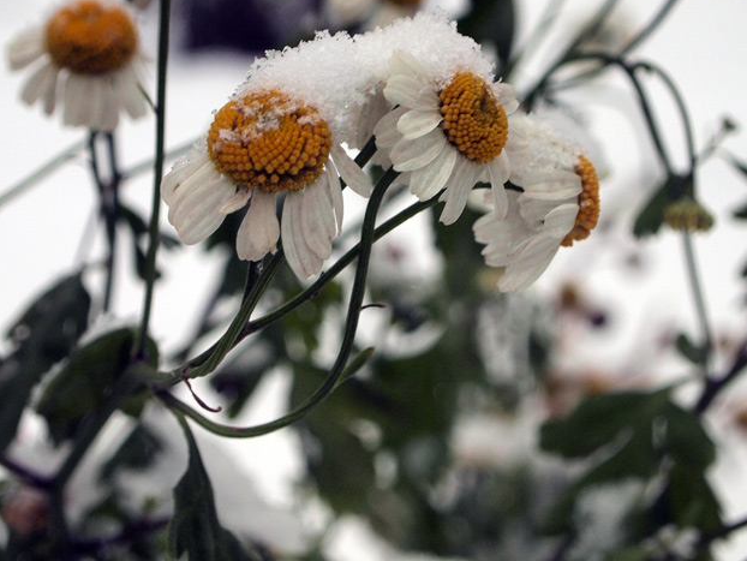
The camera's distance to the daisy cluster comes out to 0.187 meters.
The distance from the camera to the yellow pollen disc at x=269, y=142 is 0.191 meters.
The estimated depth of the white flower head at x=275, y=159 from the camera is 0.191 meters.
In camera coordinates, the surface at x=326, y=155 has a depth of 0.192 meters.
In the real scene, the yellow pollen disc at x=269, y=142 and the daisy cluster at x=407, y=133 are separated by 0.020 meters, point to point.
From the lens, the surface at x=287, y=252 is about 0.188 meters away.
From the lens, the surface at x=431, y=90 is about 0.193 meters away.
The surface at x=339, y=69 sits 0.195 meters from the camera.
